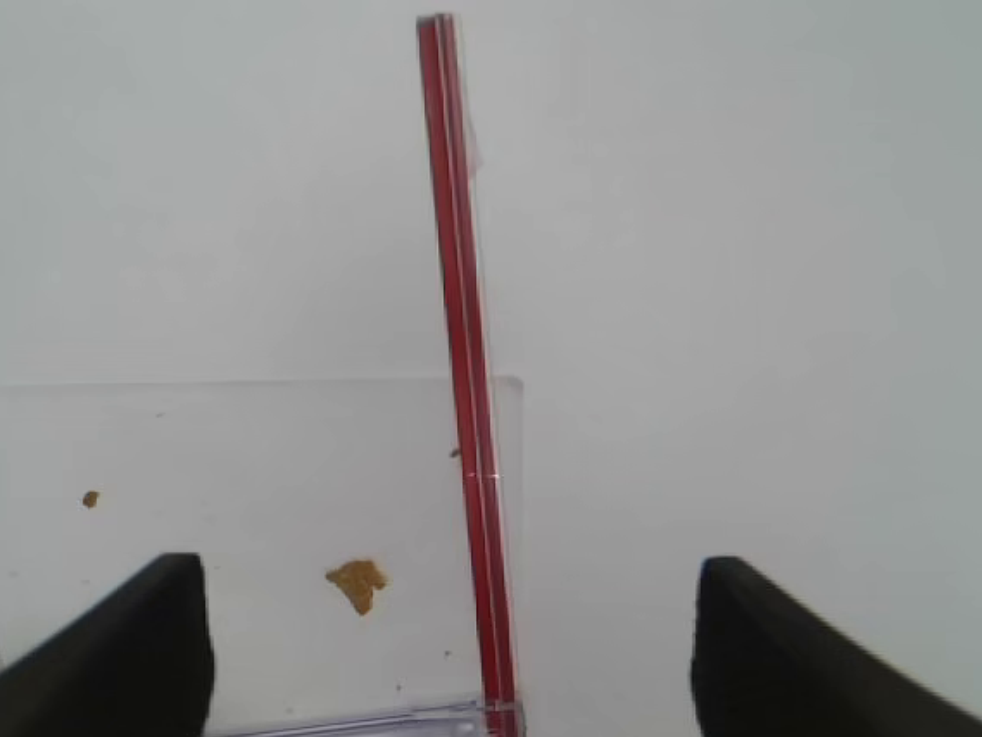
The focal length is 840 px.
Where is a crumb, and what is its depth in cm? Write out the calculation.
Position in the image: (358, 577)
Edges: (345, 594), (376, 566)
Span in pixels = √((376 − 345)² + (594 − 566)²) = 42 px
Physical span ≈ 1.3 cm
Distance from the camera = focal length × physical span ÷ span in pixels = 840 × 1.3 ÷ 42 = 26.0 cm
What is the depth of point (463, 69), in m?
0.235
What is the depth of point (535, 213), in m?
0.245
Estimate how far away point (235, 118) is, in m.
0.235
